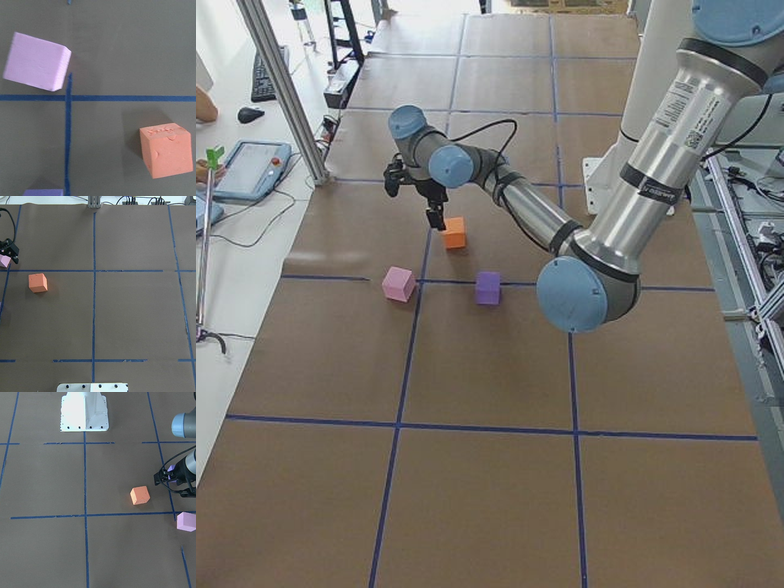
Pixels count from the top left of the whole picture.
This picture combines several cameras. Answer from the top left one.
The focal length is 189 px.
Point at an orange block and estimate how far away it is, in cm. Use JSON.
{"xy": [166, 150], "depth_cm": 26.4}
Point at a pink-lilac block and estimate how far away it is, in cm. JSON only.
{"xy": [37, 61], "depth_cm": 23.3}
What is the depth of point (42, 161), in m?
0.308
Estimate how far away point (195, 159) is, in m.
0.339
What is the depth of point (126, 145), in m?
0.321
